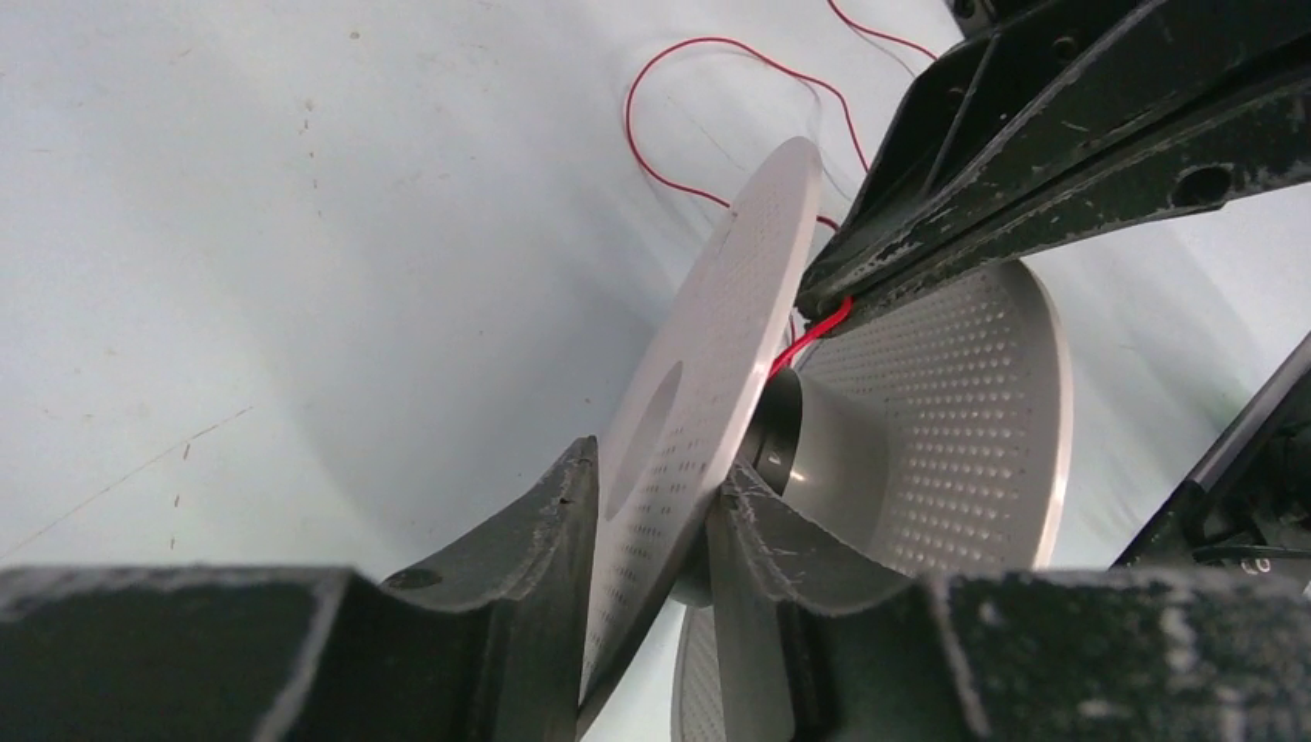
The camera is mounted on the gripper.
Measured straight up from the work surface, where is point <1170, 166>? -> Approximately 8.7 inches
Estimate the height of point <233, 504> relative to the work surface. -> Approximately 0.0 inches
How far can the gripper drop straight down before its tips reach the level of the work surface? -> Approximately 6.2 inches
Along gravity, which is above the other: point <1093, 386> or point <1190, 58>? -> Point <1190, 58>
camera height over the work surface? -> Approximately 11.8 inches
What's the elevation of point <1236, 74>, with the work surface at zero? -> Approximately 9.2 inches
